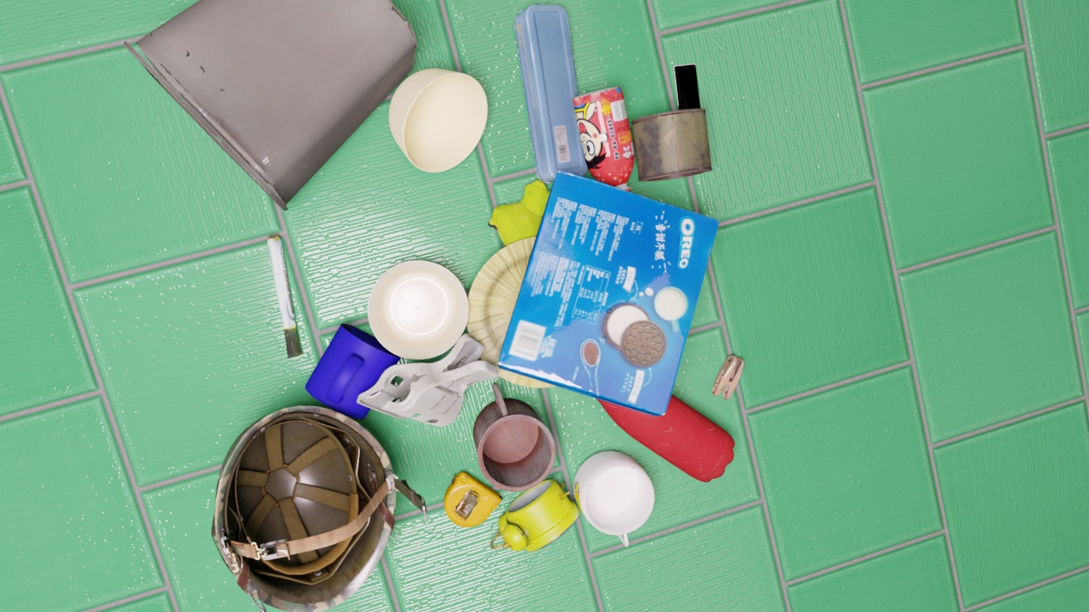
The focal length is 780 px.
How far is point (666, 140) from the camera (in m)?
0.90
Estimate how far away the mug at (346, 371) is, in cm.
89.6
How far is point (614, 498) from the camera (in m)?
0.95
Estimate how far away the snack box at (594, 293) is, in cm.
89.4
